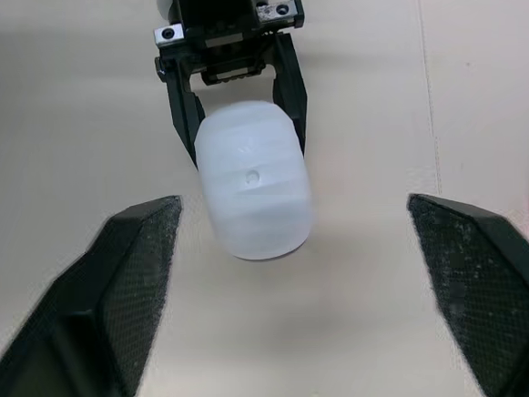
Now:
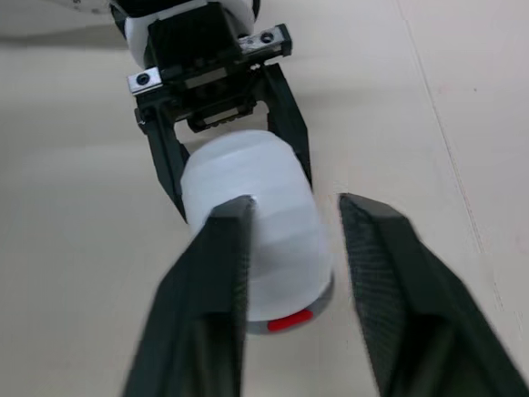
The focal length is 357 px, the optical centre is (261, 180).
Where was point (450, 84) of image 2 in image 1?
[445, 57]
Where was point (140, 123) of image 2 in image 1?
[160, 72]
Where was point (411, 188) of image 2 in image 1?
[390, 151]
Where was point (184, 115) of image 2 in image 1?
[199, 68]
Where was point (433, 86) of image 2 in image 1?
[429, 57]
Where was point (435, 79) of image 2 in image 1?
[432, 51]
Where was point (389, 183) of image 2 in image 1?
[372, 144]
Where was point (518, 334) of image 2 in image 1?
hidden
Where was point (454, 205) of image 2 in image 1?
[425, 170]
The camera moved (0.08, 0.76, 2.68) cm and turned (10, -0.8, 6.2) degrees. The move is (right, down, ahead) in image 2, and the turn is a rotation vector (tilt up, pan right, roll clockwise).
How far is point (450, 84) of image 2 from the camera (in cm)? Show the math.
Same point in image 1: (445, 57)
Lens distortion: small
With the camera's turn undone = (445, 57) rotated by (-10, 0.8, -6.2) degrees = (432, 104)
Disparity in y = 104 - 84 = 20 px
Pixels from centre = 104 - 180 = -76 px
Depth = (focal length · move down - pixels from centre · move ahead) / disparity = (357 · 0.76 - (-76) · 2.68) / 20 = (271.32 - (-203.68)) / 20 = 475 / 20 = 23.8 cm
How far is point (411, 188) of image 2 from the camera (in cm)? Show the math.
Same point in image 1: (390, 151)
Lens distortion: small
With the camera's turn undone = (390, 151) rotated by (-10, 0.8, -6.2) degrees = (395, 199)
Disparity in x = 395 - 411 = -16 px
Pixels from centre = 395 - 261 = 134 px
Depth = (focal length · move right - pixels from centre · move ahead) / disparity = (357 · 0.08 - 134 · 2.68) / (-16) = (28.56 - 359.12) / (-16) = -330.56 / (-16) = 20.7 cm
